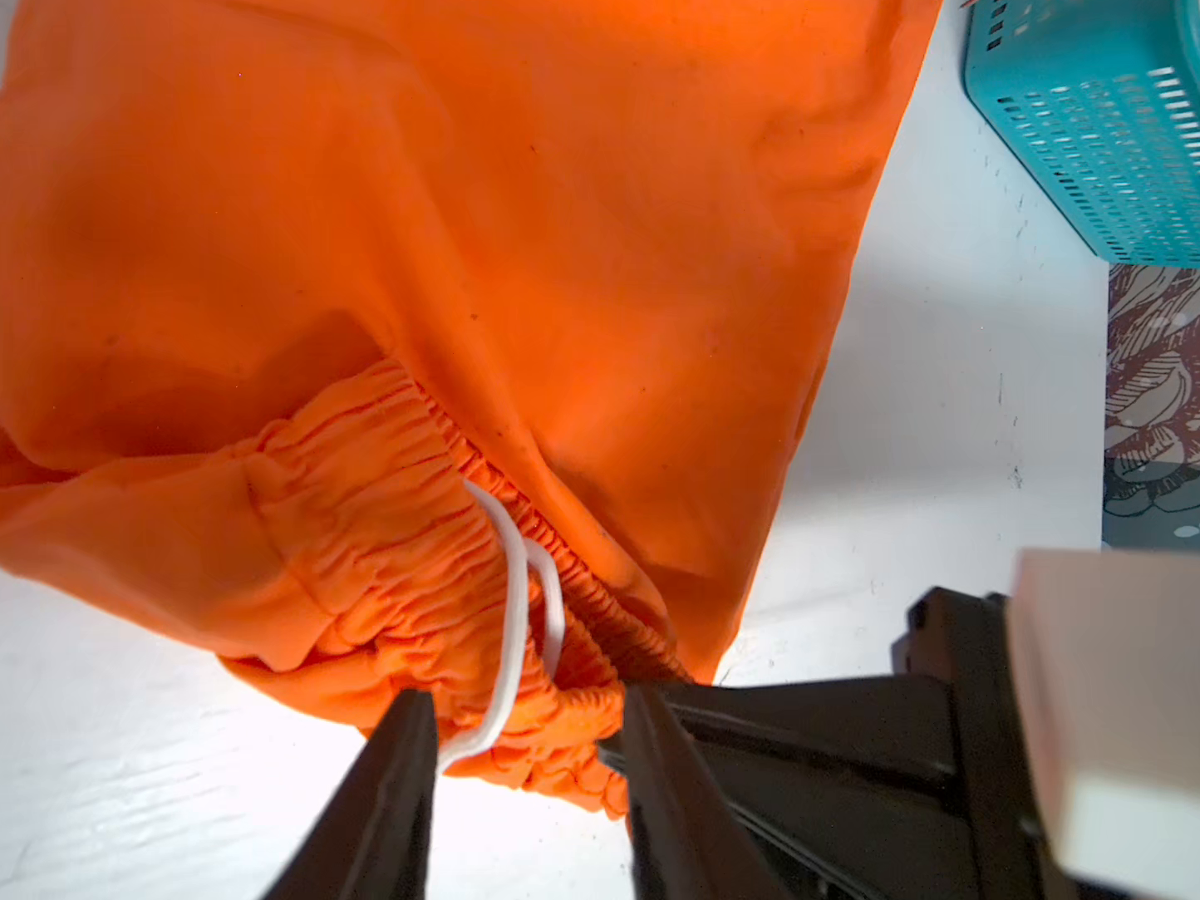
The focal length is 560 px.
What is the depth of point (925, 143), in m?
0.33
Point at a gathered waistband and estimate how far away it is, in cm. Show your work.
Location: (402, 511)
Endpoints: (247, 446), (597, 806)
Apparent span = sqrt((597 - 247)^2 + (806 - 446)^2) = 502 px
True span: about 12.5 cm
Distance = focal length * true span / apparent span = 560 * 12.5 / 502 = 13.9 cm
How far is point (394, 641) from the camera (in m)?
0.13
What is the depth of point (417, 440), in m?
0.14
